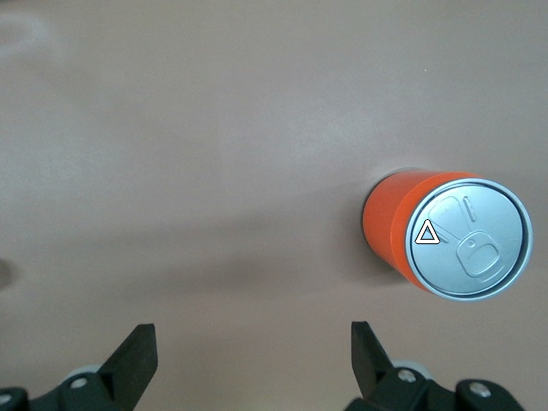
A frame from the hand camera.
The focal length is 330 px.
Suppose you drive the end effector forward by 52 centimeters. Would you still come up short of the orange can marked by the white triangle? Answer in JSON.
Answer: {"estimate": false}
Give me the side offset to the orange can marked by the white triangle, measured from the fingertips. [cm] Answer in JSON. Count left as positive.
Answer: {"left_cm": -21.2}
